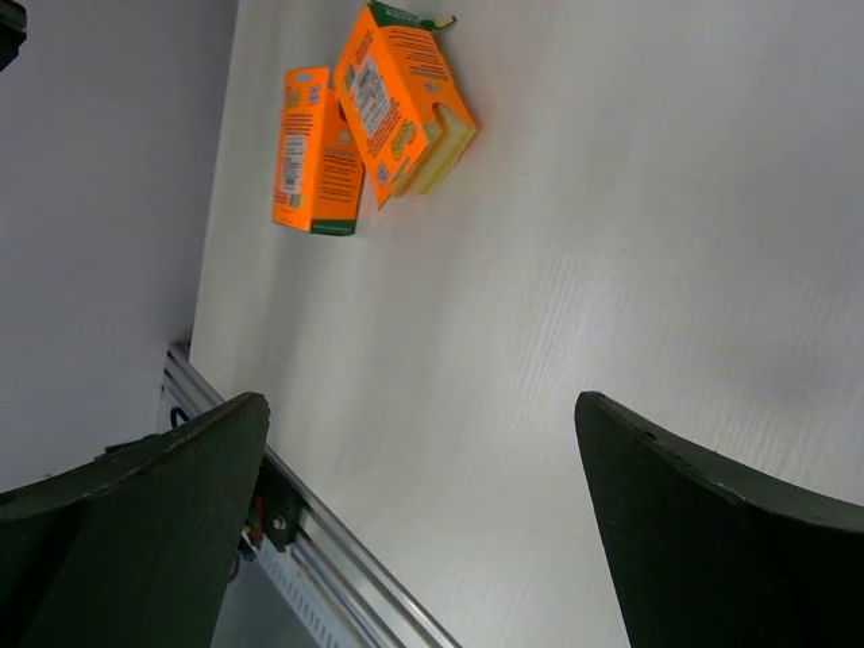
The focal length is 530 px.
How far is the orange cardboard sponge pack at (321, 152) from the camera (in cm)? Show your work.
Real size ≈ 12.5 cm
Edges: (313, 233), (329, 73)
Apparent size = √((329 − 313)² + (233 − 73)²) = 161 px
Distance = focal length × real size ÷ apparent size = 530 × 12.5 ÷ 161 = 41.1 cm
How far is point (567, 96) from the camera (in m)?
0.315
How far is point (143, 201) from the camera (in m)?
0.696
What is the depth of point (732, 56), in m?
0.252
